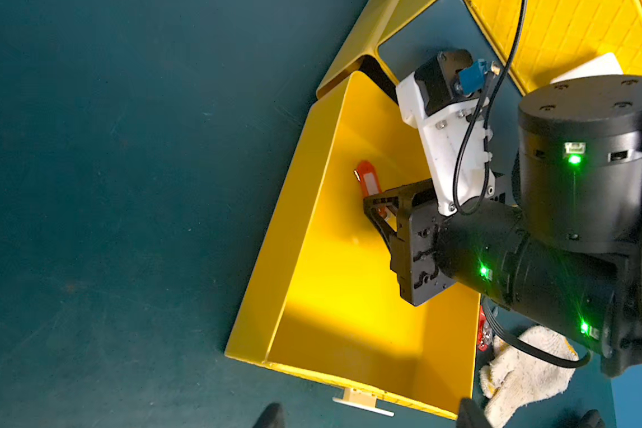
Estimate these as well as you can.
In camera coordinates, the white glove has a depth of 42 centimeters.
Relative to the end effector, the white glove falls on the right.
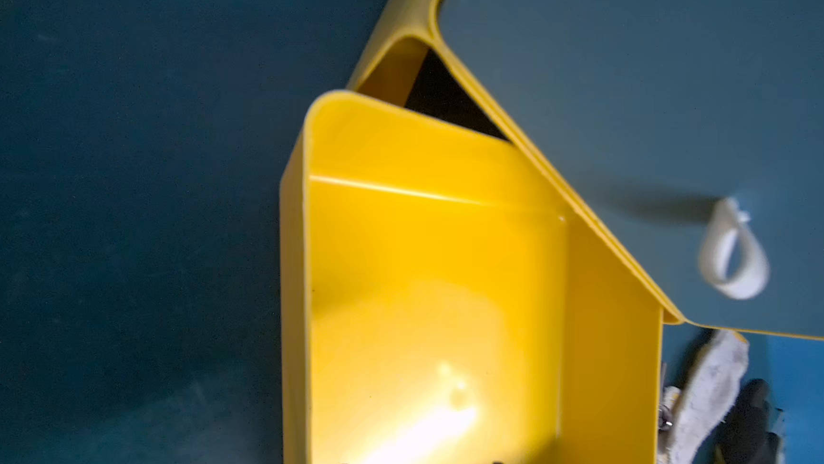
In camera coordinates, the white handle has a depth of 9 centimeters.
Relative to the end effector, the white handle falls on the right.
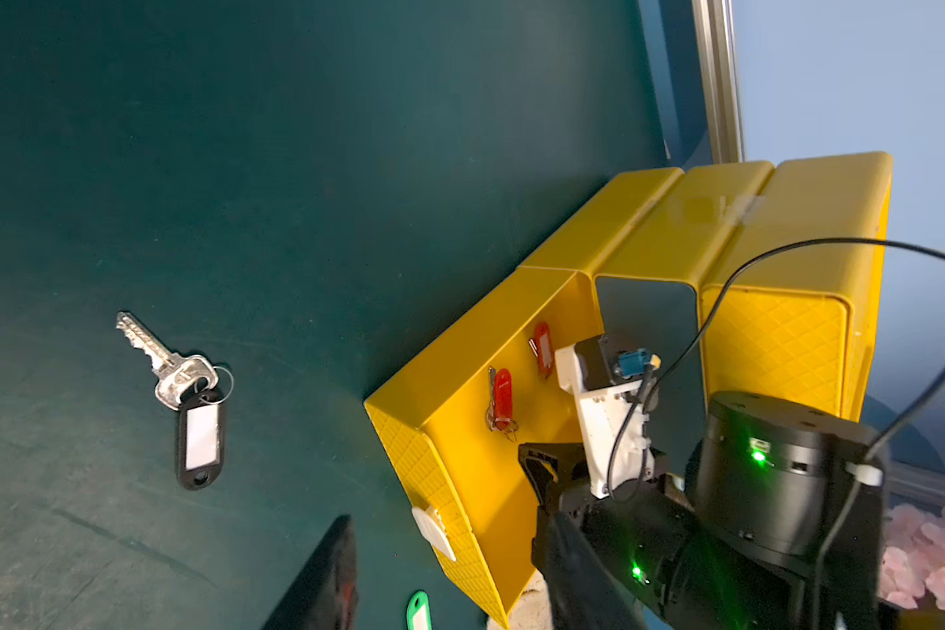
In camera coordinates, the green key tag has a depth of 33 centimeters.
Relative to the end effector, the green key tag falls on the left.
